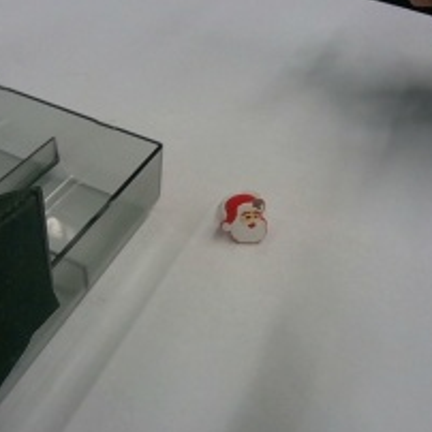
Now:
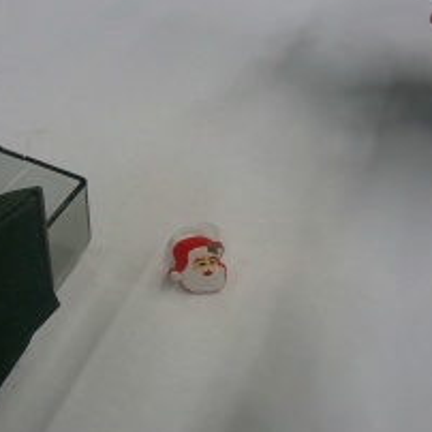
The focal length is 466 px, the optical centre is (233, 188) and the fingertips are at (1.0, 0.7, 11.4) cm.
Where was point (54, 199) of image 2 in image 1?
[134, 162]
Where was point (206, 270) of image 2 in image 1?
[250, 223]
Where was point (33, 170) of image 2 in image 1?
[120, 138]
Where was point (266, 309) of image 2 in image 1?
[298, 258]
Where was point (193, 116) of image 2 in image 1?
[237, 110]
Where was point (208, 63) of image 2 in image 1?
[249, 69]
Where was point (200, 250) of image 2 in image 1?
[247, 205]
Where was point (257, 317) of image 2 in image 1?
[291, 264]
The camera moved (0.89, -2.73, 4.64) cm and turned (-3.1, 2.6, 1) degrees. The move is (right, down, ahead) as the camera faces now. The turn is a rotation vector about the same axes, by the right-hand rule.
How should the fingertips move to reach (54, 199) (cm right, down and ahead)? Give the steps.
Same point in image 1: (134, 162)
Lens distortion: small
Without the rotation = (134, 162) rotated by (3.1, -2.6, -1) degrees = (111, 138)
Shift in y = 138 - 199 = -61 px
Pixels from centre = 138 - 188 = -50 px
Depth = (focal length * move down - pixels from centre * move ahead) / shift = (466 * (-2.73) - (-50) * 4.64) / (-61) = (-1272.18 - (-232)) / (-61) = -1040.18 / (-61) = 17.1 cm
Right of the camera = (x - centre x) * depth / focal length = (54 - 233) * 17.1 / 466 = -6.6 cm
Down from the camera = (y - centre y) * depth / focal length = (199 - 188) * 17.1 / 466 = 0.4 cm
From the fingertips = (right, down, depth) - fingertips = (-6.6, 0.4, 17.1) - (1.0, 0.7, 11.4) = (-7.6, -0.3, 5.7) cm
Would the fingertips close on that exact spot? no
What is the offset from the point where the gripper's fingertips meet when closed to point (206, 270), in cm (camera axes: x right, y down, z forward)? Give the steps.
Same point in image 1: (250, 223)
Lens distortion: small
Without the rotation = (250, 223) rotated by (3.1, -2.6, -1) degrees = (229, 198)
Shift in y = 198 - 270 = -72 px
Pixels from centre = 198 - 188 = 10 px
Depth = (focal length * move down - pixels from centre * move ahead) / shift = (466 * (-2.73) - 10 * 4.64) / (-72) = (-1272.18 - 46.4) / (-72) = -1318.58 / (-72) = 18.3 cm
Right of the camera = (x - centre x) * depth / focal length = (206 - 233) * 18.3 / 466 = -1.1 cm
Down from the camera = (y - centre y) * depth / focal length = (270 - 188) * 18.3 / 466 = 3.2 cm
From the fingertips = (right, down, depth) - fingertips = (-1.1, 3.2, 18.3) - (1.0, 0.7, 11.4) = (-2.1, 2.5, 6.9) cm
Would the fingertips close on that exact spot? no
